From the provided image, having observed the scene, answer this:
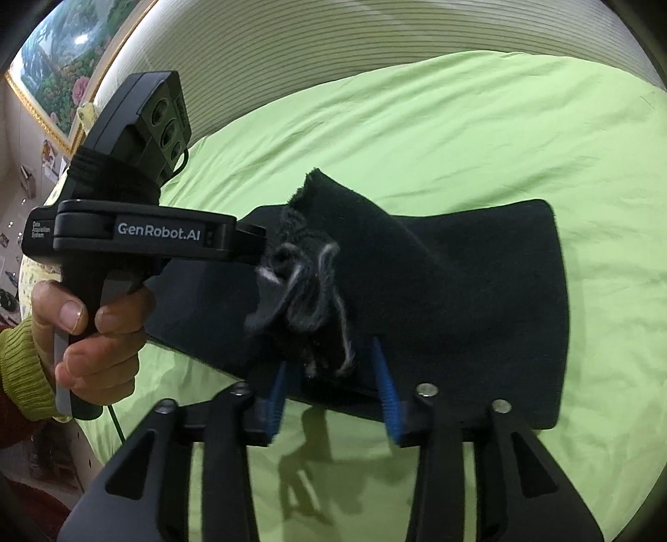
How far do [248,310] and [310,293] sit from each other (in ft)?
0.345

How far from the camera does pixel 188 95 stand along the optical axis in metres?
0.353

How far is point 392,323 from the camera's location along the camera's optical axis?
0.143 meters

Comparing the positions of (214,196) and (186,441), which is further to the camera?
(214,196)

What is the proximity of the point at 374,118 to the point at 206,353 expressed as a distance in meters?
0.302

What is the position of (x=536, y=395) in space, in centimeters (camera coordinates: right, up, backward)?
(10.9, -6.4, -9.5)

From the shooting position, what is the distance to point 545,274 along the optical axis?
0.120 metres

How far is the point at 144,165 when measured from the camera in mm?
89

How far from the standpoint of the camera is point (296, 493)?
0.127m

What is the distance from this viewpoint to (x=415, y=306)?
0.143 metres

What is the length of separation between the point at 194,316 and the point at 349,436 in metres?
0.179

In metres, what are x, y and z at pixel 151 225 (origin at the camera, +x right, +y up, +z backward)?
(-0.058, 0.016, -0.066)

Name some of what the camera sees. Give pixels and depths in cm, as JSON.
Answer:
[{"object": "green bed", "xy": [458, 134], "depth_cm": 19.8}]

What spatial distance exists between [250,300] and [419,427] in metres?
0.168

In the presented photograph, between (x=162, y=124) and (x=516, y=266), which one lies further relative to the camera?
(x=516, y=266)

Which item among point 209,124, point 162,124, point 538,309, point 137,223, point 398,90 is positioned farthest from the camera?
point 209,124

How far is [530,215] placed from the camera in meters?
0.141

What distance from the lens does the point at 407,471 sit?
11.3 cm
